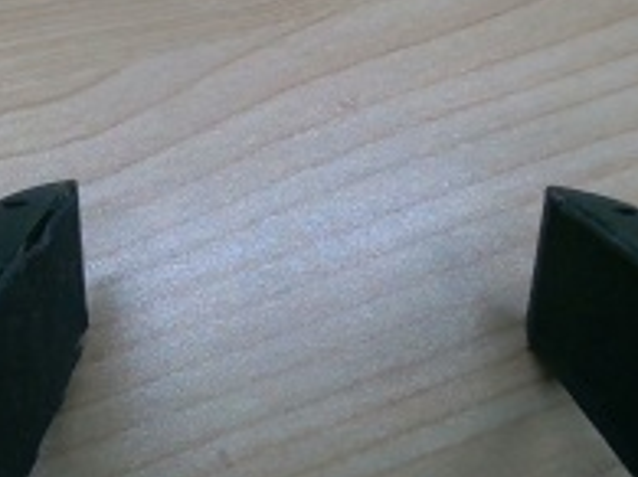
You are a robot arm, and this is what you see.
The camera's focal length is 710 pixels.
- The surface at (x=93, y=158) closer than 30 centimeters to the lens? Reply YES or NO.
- YES
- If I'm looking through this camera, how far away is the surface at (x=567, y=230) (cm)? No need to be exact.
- Around 9 centimeters.
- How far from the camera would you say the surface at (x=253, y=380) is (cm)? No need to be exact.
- 10 centimeters, roughly.
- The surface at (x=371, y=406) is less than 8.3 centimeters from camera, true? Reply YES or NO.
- NO
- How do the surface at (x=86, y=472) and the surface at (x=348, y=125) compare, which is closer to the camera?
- The surface at (x=86, y=472) is the nearer one.
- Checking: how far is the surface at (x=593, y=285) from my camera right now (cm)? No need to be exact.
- Around 8 centimeters.
